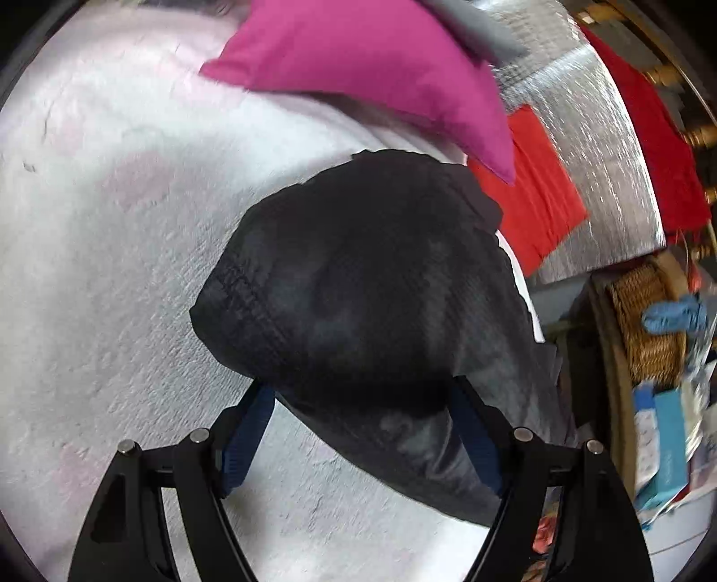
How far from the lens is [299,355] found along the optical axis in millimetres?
93

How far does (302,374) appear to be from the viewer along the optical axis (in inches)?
3.79

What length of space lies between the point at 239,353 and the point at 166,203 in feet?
0.288

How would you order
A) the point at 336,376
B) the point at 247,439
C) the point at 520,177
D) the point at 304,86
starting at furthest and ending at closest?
the point at 520,177 → the point at 304,86 → the point at 336,376 → the point at 247,439

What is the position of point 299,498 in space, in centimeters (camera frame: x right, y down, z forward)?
(-3.1, 10.0, 11.6)

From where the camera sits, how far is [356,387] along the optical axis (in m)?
0.102

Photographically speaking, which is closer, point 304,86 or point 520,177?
point 304,86

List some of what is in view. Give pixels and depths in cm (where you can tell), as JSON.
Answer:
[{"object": "silver mat", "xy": [596, 148]}, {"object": "white bed cover", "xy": [112, 246]}, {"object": "bundled dark grey garment", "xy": [359, 287]}, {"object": "folded red cloth", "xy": [533, 197], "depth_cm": 57.9}, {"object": "magenta pillow", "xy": [372, 67]}]

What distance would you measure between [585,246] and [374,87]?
927 mm

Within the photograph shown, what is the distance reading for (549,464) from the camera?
5.3 centimetres

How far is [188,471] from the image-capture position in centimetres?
5.3

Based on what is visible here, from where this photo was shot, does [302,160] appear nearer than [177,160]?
No

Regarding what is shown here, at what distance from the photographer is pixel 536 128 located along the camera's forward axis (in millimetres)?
530

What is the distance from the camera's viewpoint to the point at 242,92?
0.155 metres

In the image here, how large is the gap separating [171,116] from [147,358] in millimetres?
147

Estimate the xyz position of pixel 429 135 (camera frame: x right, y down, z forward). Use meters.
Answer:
(0.097, -0.232, 0.312)

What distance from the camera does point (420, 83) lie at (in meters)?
0.187

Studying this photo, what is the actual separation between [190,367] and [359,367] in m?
0.073
